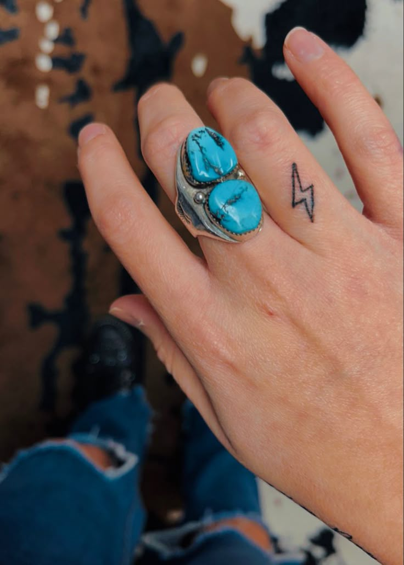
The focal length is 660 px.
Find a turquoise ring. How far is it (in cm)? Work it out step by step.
Location: (215, 189)
Edges: (190, 132), (239, 241)
Span in the image = √((239 − 190)² + (241 − 132)²) = 120 px
Physical span ≈ 3.4 cm
Distance from the camera = focal length × physical span ÷ span in the image = 660 × 3.4 ÷ 120 = 18.7 cm
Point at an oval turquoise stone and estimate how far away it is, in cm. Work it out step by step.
Location: (209, 155)
Edges: (196, 129), (220, 177)
Span in the image = √((220 − 196)² + (177 − 129)²) = 54 px
Physical span ≈ 1.5 cm
Distance from the camera = focal length × physical span ÷ span in the image = 660 × 1.5 ÷ 54 = 18.3 cm
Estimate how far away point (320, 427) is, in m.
0.201
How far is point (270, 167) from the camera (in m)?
0.194
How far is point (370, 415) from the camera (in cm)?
20.2
